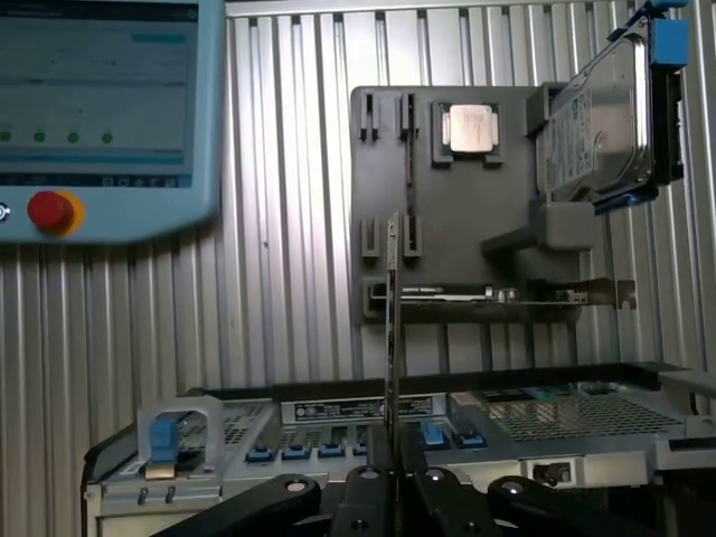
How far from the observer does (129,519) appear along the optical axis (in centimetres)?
22.7

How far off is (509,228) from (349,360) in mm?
188

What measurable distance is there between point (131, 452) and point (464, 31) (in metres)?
0.44

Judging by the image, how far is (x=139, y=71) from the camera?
376 mm

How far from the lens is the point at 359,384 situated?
0.39 m

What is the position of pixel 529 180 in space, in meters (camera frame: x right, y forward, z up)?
(0.158, 0.401, 0.085)

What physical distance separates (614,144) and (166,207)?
1.099 feet

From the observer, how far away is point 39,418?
389mm

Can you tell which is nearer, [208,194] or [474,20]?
[208,194]

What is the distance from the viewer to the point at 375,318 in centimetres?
39.7

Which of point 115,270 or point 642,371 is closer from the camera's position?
point 642,371

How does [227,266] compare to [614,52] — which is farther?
[227,266]

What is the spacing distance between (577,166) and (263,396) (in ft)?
1.05

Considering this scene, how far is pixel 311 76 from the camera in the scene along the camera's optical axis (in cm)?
41.1

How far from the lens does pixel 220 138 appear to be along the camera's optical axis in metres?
0.38

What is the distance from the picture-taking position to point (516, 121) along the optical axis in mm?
403

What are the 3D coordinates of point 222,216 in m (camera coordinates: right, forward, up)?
(-0.124, 0.403, 0.053)

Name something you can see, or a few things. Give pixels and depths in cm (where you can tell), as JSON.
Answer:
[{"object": "ram", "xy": [393, 324]}, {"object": "red button", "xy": [52, 212], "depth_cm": 34.1}]
